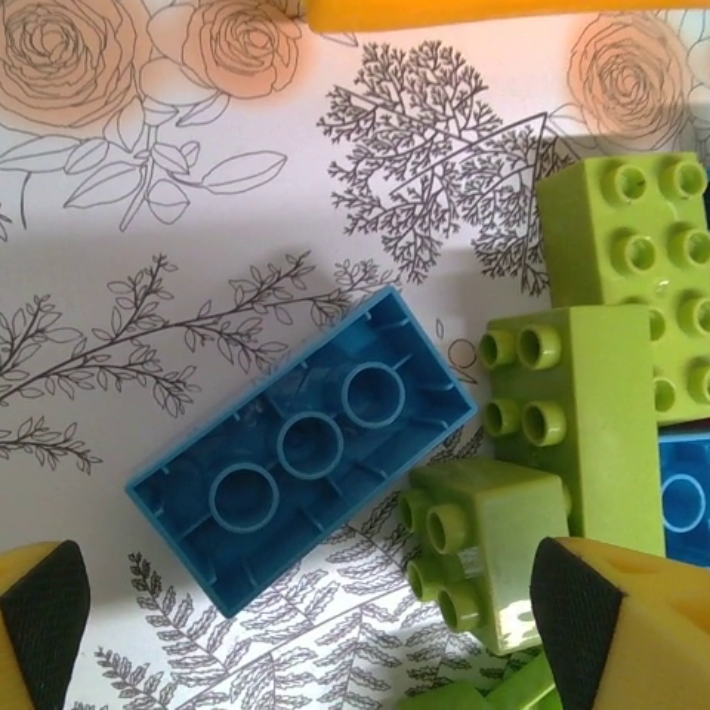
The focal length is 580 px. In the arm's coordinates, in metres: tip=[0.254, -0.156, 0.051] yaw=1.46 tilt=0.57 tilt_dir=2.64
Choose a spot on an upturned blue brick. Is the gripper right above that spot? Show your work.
Upturned blue brick: pixel (301, 448)
Where the gripper would land: (283, 536)
Offset right in the image ≈ 0.004 m
Offset up in the image ≈ 0.017 m
Image right, in the arm's axes = (cos(yaw), sin(yaw)) = (cos(1.46), sin(1.46)) = (0.111, 0.994)
Image up, in the arm's axes = (-sin(yaw), cos(yaw)) = (-0.994, 0.111)
Move = offset right × image right + offset up × image up = 0.004 × (0.111, 0.994) + 0.017 × (-0.994, 0.111) = (-0.016, 0.006) m
Target = tip + move = (0.254, -0.156) + (-0.016, 0.006) = (0.238, -0.150) m
Length of the move = √((-0.016)² + 0.006²) = 0.017 m
Lined up (within 0.02 m)? 0.017 < 0.02, so yes
